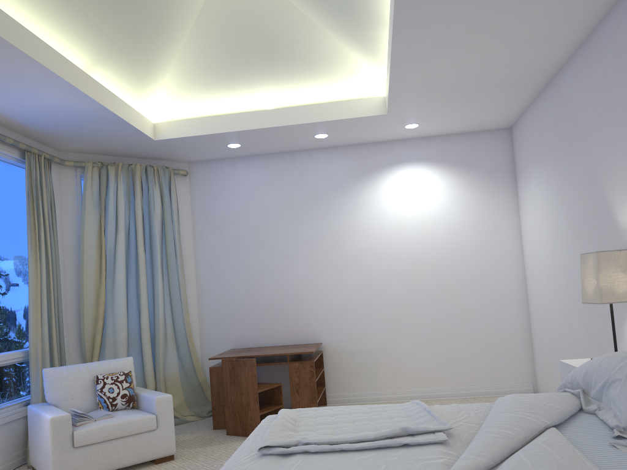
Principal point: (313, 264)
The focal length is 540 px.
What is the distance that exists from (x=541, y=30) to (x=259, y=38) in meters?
2.04

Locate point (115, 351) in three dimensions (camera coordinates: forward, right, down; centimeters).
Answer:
(480, -175, 78)

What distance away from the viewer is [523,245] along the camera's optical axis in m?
5.07

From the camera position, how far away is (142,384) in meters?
4.92

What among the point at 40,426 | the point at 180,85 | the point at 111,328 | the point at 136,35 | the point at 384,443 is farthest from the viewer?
the point at 111,328

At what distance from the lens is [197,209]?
547cm

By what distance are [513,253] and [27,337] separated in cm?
426

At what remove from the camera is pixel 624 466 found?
1.59 metres

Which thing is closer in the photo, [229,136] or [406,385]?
[229,136]

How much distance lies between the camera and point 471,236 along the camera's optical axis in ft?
16.9

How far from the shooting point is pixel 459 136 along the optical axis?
5.20 meters

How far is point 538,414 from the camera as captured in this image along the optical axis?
2.01 m

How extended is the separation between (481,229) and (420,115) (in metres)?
1.30

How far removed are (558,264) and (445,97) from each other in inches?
60.8

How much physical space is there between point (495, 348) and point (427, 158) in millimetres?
1918

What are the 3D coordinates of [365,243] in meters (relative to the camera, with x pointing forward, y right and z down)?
(5.26, 0.51, -0.20)

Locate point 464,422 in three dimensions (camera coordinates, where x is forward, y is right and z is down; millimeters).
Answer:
(2151, 599, 629)

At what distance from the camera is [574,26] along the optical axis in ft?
10.3

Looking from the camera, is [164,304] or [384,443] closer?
[384,443]

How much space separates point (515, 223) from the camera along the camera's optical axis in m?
5.11

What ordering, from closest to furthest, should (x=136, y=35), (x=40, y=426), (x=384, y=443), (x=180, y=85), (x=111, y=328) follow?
(x=384, y=443), (x=40, y=426), (x=136, y=35), (x=180, y=85), (x=111, y=328)

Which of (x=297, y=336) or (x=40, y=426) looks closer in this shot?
(x=40, y=426)

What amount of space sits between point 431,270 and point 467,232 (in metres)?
0.49
